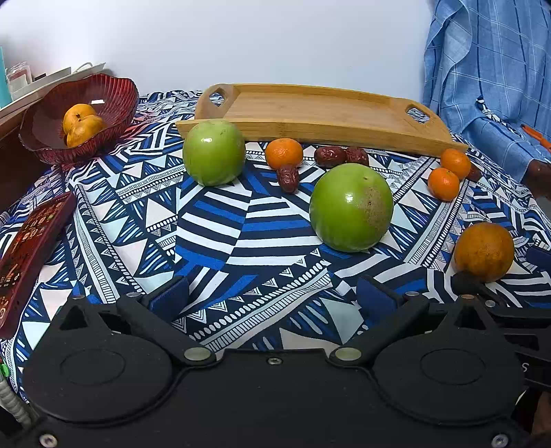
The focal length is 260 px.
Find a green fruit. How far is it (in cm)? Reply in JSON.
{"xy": [351, 201], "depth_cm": 14.2}
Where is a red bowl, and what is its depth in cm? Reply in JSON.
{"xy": [90, 88], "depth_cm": 33.6}
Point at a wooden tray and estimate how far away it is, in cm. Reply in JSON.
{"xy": [309, 114], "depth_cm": 35.4}
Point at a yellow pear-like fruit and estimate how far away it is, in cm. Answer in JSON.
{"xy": [90, 125], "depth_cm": 27.1}
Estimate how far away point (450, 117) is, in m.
0.551
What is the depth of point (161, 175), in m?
0.238
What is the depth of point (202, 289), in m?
0.149
